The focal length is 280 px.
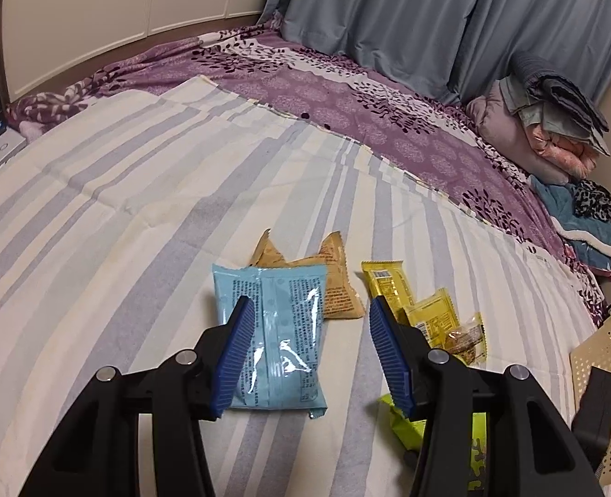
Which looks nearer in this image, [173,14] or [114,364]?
[114,364]

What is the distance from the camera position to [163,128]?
364mm

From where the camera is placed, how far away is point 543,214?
2.657 feet

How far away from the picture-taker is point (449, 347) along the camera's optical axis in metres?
0.23

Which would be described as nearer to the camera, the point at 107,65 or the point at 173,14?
the point at 107,65

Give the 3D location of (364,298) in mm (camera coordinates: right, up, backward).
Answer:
(56, -48, -266)

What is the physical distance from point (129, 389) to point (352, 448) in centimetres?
17.5

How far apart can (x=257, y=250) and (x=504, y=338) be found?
0.32 m

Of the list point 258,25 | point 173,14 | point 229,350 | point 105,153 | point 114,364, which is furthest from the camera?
point 258,25

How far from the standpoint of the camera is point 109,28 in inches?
15.67

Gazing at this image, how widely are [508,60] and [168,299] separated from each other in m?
1.71

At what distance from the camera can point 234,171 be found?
343 mm

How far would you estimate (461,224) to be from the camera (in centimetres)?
44.5

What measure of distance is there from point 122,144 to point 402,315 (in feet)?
1.31

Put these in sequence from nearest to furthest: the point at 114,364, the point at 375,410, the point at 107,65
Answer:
1. the point at 114,364
2. the point at 375,410
3. the point at 107,65

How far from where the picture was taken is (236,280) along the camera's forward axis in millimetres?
190

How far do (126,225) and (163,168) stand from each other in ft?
0.34

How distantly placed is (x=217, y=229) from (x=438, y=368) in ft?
0.79

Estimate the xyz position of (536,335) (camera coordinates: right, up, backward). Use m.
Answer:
(0.344, -0.137, -0.305)

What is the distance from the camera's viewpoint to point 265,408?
0.16 meters

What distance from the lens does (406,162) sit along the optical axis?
0.65 meters

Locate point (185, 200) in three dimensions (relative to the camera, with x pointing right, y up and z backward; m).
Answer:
(-0.125, 0.049, -0.274)

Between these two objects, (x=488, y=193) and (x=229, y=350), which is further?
(x=488, y=193)
